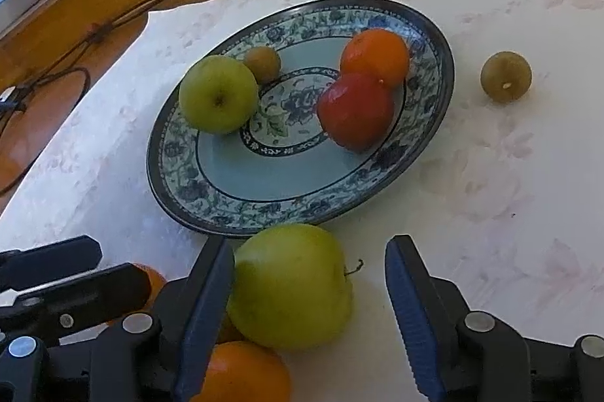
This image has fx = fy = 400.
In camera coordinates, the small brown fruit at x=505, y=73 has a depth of 167 millimetres.
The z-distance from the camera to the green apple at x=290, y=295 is 116 millimetres.
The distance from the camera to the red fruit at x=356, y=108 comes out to 168 millimetres.
